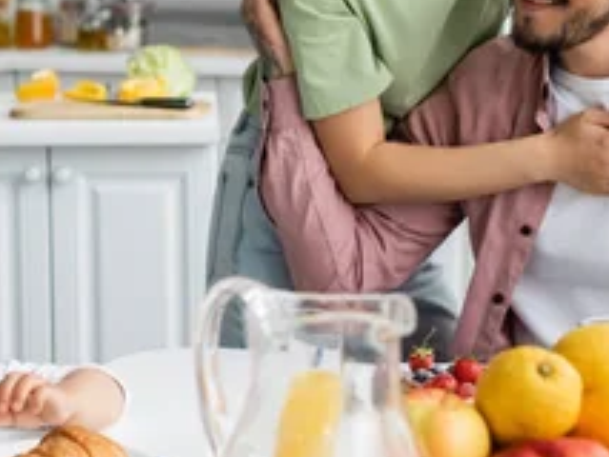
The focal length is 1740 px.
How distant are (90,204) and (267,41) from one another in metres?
1.33

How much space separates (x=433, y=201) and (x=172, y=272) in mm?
1404

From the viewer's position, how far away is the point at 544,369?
1088mm

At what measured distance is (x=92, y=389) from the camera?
5.35 feet

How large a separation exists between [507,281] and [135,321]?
1535 mm

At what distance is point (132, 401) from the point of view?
1722mm

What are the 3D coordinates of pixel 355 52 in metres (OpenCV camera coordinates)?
(0.06, -0.20, 1.98)

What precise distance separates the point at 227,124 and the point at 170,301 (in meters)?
1.38

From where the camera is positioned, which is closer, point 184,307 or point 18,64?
point 184,307

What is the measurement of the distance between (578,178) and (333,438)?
954 millimetres

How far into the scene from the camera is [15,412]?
5.25 ft

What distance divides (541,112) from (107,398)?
2.04 ft

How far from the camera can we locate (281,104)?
205cm

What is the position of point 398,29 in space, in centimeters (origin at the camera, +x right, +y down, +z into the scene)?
(11, -23, 204)

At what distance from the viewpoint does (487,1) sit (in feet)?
6.88

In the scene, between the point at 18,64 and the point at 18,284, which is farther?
the point at 18,64

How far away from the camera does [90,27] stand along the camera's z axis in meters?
5.00

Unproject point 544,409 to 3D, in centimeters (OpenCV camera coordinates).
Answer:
(15, 11, 108)

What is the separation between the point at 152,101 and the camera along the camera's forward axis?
341 centimetres

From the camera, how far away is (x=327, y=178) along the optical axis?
6.67 feet
